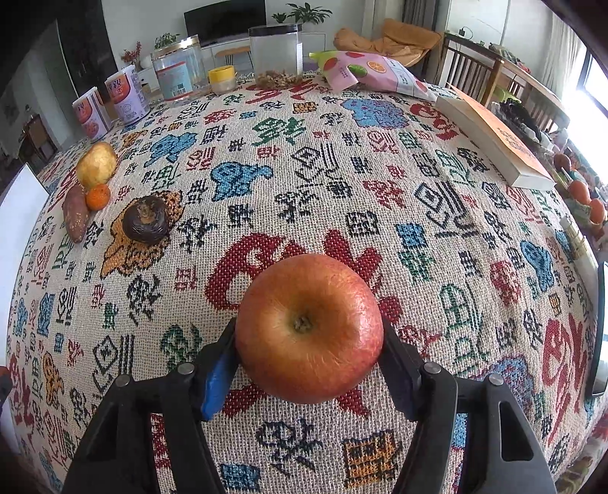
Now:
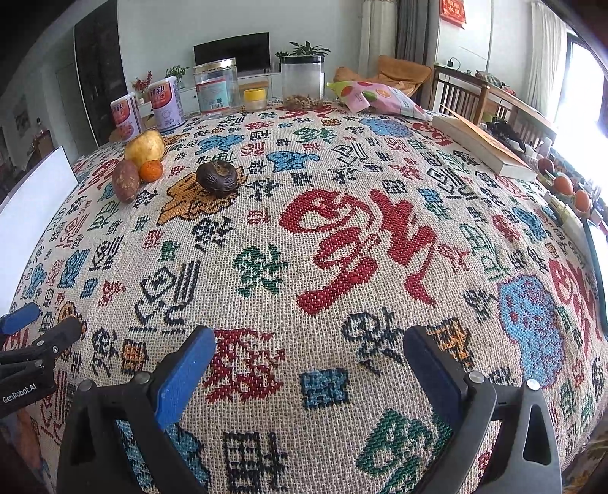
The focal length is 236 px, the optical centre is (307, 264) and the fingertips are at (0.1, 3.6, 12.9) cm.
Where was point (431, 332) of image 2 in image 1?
[354, 445]
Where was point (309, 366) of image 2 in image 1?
[227, 459]
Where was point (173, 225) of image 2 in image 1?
[113, 280]
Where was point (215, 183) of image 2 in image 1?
[140, 235]
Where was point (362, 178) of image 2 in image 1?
[319, 211]
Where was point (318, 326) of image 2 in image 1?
[234, 428]
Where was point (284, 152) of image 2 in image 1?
[232, 163]
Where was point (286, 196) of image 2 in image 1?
[218, 246]
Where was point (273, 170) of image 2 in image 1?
[213, 197]
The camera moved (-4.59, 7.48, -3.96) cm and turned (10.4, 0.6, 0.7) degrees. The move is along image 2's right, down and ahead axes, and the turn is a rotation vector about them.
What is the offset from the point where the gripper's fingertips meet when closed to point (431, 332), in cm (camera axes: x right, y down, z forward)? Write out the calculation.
Match in image 1: (354, 445)
Lens distortion: too large to triangulate
Estimated depth ≈ 11.9 cm
Right of the camera ≈ 7.1 cm
Down from the camera ≈ 4.0 cm
Offset = (right, down, depth) − fingertips = (7.1, 4.0, 11.9) − (0.1, 3.6, 12.9) = (7.0, 0.4, -1.0) cm
Between the fingers? no
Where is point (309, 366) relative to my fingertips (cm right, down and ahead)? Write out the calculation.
Match in image 1: (227, 459)
Lens distortion: too large to triangulate
Estimated depth ≈ 11.0 cm
Right of the camera ≈ 0.1 cm
Down from the camera ≈ 5.1 cm
Offset = (right, down, depth) − fingertips = (0.1, 5.1, 11.0) − (0.1, 3.6, 12.9) = (0.0, 1.5, -1.9) cm
Between the fingers? yes
